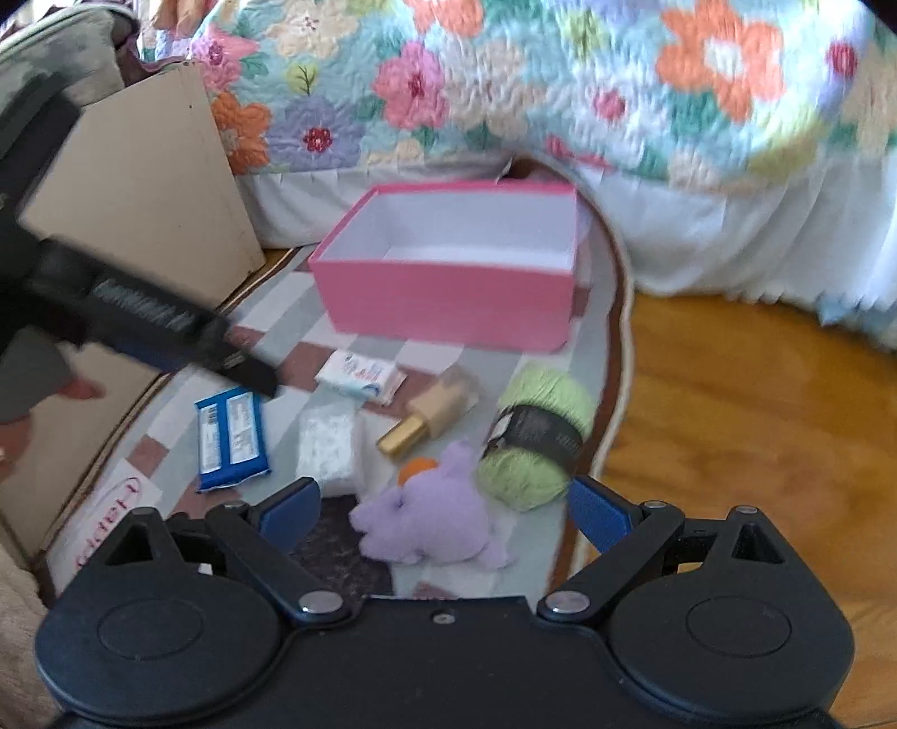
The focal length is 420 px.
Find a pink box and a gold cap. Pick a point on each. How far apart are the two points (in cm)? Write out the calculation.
Pink box: pixel (493, 236), depth ≈ 55.3 cm
Gold cap: pixel (409, 431), depth ≈ 36.1 cm
Gap across the image ≈ 26.5 cm
Depth gap = 55.3 - 36.1 = 19.2 cm
Distance = √(gap across the image² + depth gap²) = √(26.5² + 19.2²) = 32.7 cm
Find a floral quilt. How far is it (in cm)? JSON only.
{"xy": [705, 95], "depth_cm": 29.6}
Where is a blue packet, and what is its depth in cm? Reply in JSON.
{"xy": [231, 439], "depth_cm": 37.2}
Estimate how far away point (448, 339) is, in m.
0.456
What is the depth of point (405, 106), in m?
0.512
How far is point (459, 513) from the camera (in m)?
0.282
